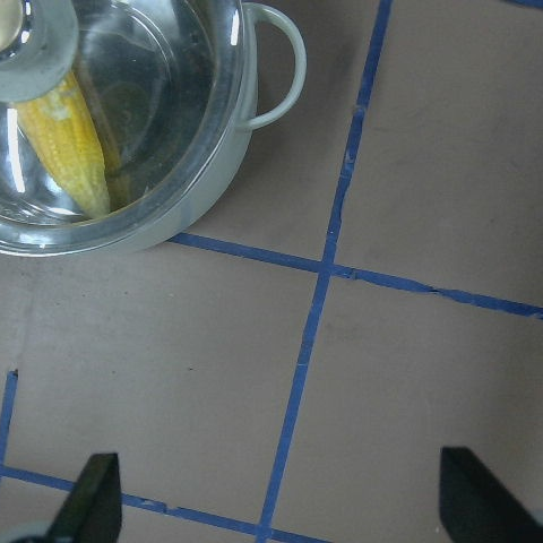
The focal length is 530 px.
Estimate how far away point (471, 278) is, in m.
0.431
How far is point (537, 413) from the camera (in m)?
0.438
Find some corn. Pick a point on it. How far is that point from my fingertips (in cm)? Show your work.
Where the fingertips would meet: at (276, 460), depth ~ 16.0 cm
Corn: at (55, 121), depth ~ 34.7 cm
Forward = object depth - fingertip depth = 34.7 - 16.0 = 18.7 cm
Right of the fingertips ~ -13.2 cm
Down from the fingertips ~ -15.7 cm
Distance = sqrt(forward**2 + right**2 + down**2) = sqrt(18.7**2 + (-13.2)**2 + (-15.7)**2) = 27.8 cm
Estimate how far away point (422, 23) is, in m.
0.415
